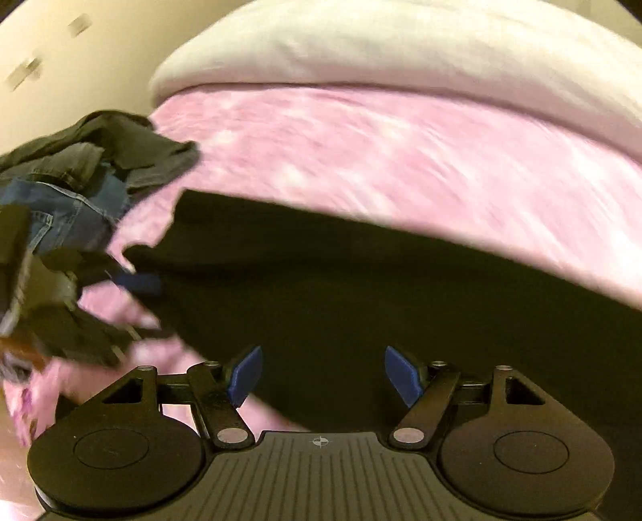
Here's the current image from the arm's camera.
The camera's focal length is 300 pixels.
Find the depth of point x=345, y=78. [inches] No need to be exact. 18
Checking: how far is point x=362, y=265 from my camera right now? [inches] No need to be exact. 11
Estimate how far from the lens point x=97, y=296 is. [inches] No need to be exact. 15
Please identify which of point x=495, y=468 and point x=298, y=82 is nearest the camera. point x=495, y=468
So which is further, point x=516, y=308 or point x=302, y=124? point x=302, y=124
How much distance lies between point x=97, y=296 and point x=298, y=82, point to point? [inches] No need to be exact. 21
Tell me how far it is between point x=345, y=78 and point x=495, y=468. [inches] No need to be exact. 22
